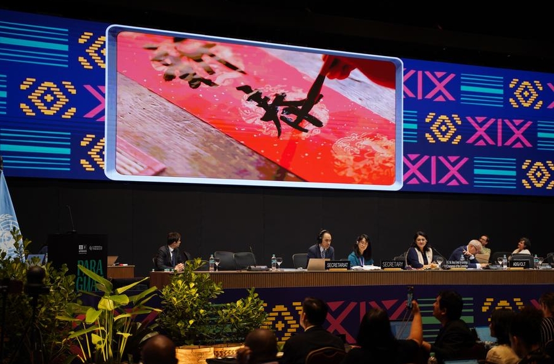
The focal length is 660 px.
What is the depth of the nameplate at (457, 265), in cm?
726.6
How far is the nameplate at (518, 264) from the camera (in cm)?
748.0
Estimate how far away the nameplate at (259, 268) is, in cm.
666.0
